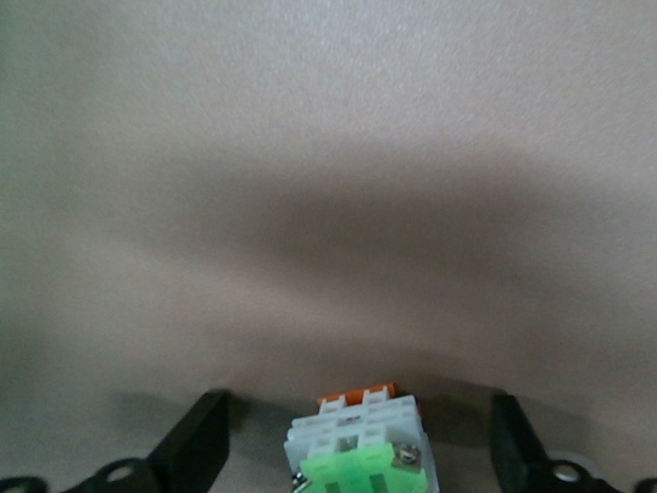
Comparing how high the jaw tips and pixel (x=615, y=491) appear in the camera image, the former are higher.
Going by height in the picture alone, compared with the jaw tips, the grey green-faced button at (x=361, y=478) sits lower.
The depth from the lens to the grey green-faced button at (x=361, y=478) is 0.122 m.
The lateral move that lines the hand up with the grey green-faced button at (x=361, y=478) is 0.003 m right.
